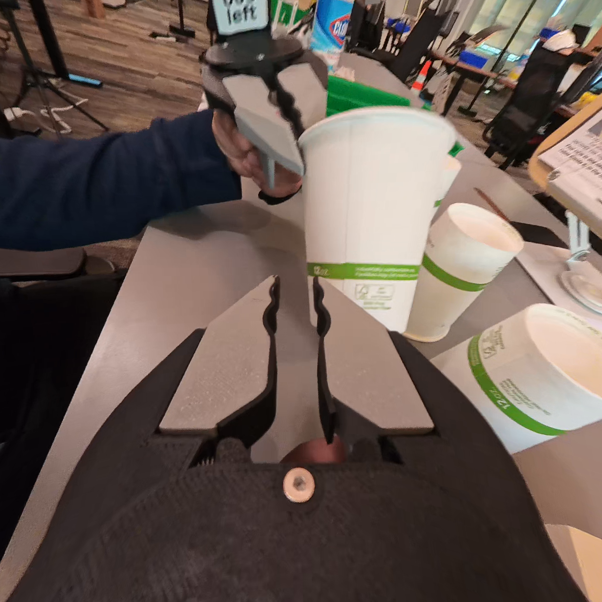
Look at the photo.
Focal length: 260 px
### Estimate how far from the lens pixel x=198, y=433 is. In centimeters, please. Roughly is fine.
6 cm

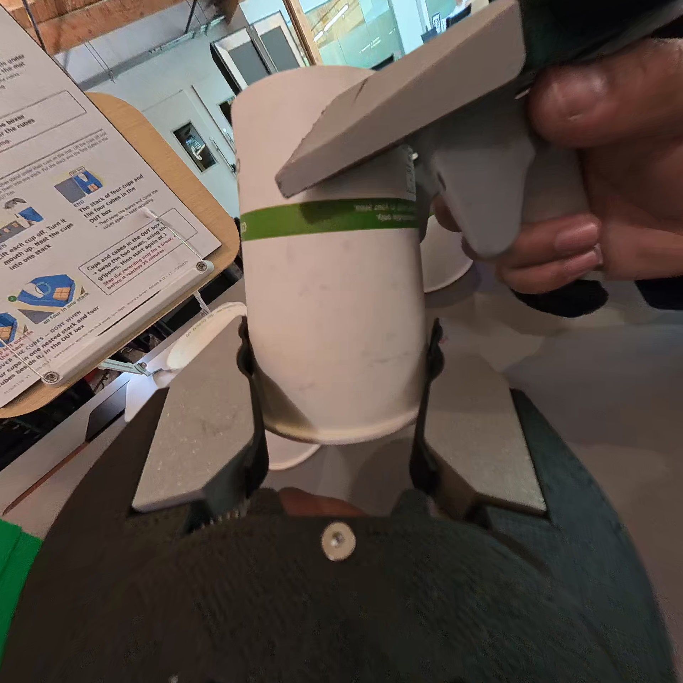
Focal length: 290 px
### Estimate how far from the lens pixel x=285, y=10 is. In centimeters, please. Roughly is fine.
495 cm

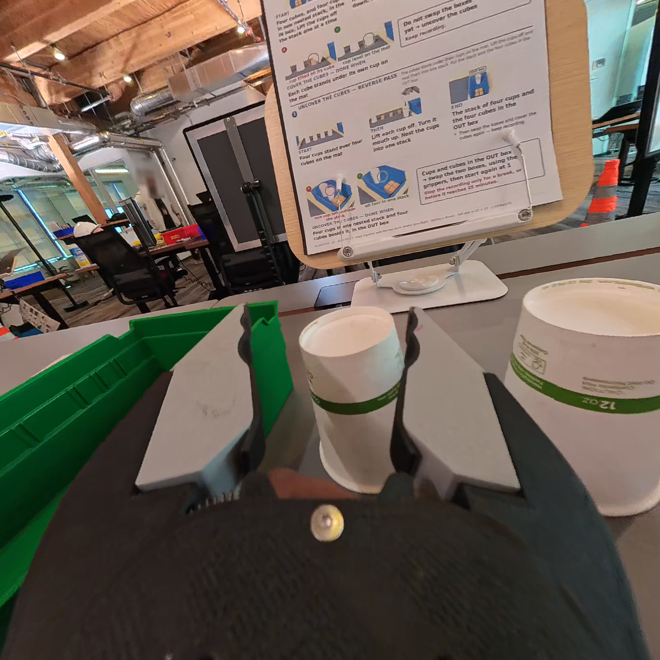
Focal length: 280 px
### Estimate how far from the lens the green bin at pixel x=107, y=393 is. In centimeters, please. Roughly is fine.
30 cm

